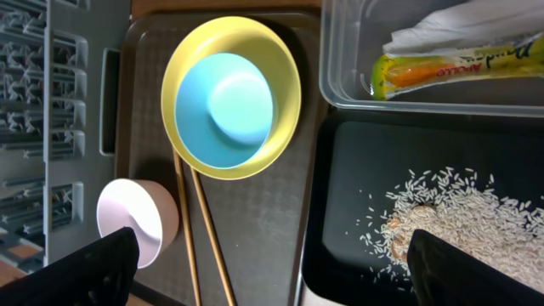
Q1. What's the range from the camera to the spot at pixel column 365, row 224? Tell me briefly.
A1. Somewhere near 11.3 inches.

Q2. Pick the farther one: the spot at pixel column 342, row 150 or the spot at pixel column 469, row 280. Tell me briefly.
A2. The farther one is the spot at pixel column 342, row 150.

Q3. What depth would a depth sensor at the camera report for the spot at pixel column 197, row 252? Tell me briefly.
A3. 14.8 inches.

